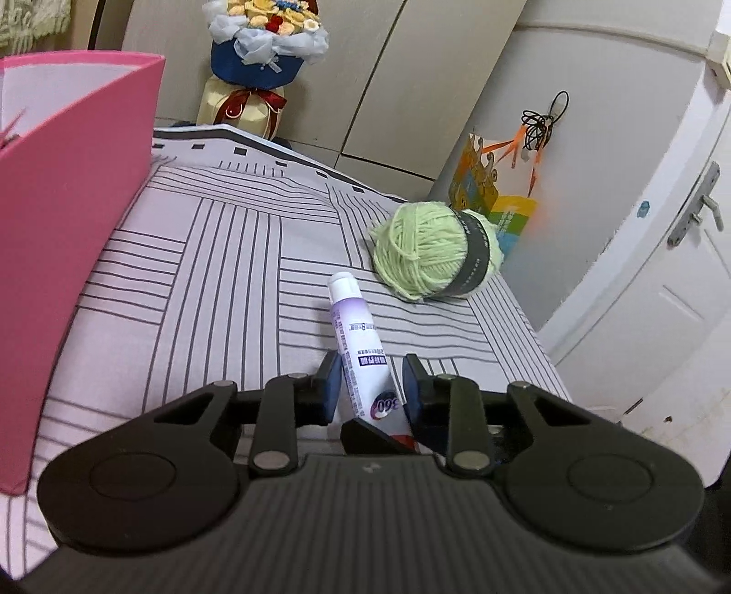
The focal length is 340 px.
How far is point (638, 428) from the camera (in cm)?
103.6
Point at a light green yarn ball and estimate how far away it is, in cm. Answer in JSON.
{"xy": [420, 252], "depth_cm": 24.6}
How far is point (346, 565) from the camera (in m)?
0.035
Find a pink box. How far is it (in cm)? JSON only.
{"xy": [103, 116], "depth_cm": 12.5}
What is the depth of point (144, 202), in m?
0.229
